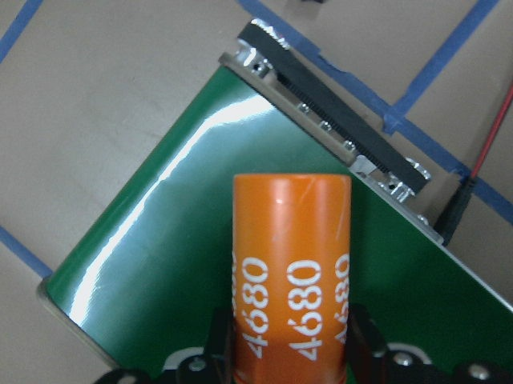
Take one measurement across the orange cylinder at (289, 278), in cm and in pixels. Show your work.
Physical size ≈ 4.4 cm
Edges: (232, 278), (348, 279)
Size in pixels = √((348 − 232)² + (279 − 278)²) = 116 px
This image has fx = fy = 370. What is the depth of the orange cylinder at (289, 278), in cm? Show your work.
Depth = focal length × physical size ÷ size in pixels = 370 × 4.4 ÷ 116 = 14.0 cm
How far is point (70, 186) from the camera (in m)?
0.265
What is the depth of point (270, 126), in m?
0.171
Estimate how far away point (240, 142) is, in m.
0.172
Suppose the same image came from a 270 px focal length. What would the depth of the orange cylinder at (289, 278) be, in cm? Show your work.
Depth = focal length × physical size ÷ size in pixels = 270 × 4.4 ÷ 116 = 10.2 cm
